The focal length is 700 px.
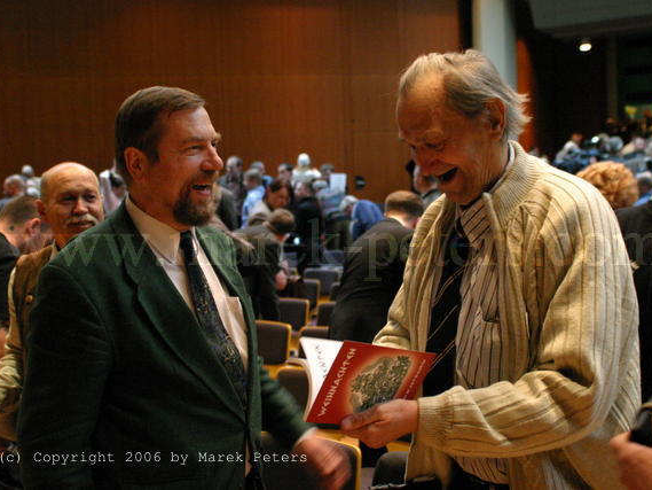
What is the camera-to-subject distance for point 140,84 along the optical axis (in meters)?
14.0

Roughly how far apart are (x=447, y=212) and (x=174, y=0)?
13.3m

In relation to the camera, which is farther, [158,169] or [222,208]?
[222,208]

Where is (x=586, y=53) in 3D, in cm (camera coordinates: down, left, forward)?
(-525, -714, 1923)

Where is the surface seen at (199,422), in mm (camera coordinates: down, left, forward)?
(420, 298, 1670)

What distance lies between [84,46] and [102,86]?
84 centimetres

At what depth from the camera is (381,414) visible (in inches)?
60.5

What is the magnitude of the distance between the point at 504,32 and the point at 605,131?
4304 mm

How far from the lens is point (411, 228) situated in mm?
4131

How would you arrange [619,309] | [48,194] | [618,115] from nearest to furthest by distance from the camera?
[619,309] < [48,194] < [618,115]

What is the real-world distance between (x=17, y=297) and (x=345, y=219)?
6948 millimetres

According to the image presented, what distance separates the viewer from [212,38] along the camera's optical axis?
46.0 ft

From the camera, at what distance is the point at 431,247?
6.11 ft

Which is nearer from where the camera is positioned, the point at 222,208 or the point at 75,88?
the point at 222,208

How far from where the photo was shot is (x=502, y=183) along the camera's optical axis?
1.64 m

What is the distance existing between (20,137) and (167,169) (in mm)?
13412

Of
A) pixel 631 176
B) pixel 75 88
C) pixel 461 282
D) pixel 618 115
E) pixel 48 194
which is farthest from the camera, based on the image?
pixel 618 115

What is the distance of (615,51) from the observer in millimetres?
19310

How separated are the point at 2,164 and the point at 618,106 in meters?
15.8

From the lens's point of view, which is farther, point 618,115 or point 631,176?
point 618,115

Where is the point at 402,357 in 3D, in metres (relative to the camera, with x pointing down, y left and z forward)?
(0.25, -0.17, 1.58)

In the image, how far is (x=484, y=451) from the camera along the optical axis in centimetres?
147

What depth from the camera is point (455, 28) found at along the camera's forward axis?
14.4m
